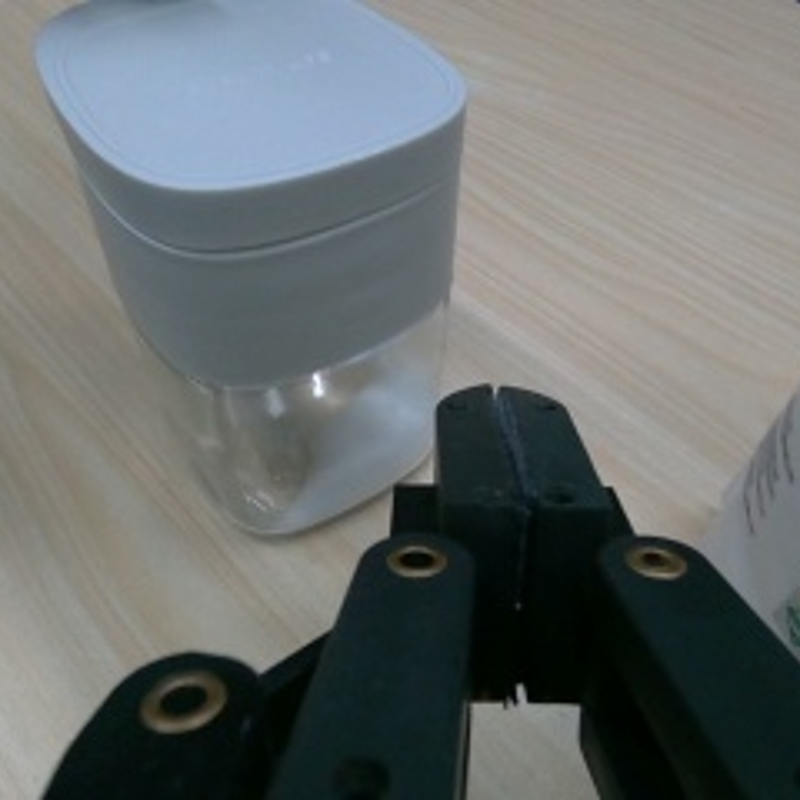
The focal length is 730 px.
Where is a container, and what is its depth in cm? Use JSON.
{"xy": [258, 115], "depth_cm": 13.2}
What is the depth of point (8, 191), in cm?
30.0
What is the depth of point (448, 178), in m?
0.146
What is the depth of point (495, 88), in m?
0.380
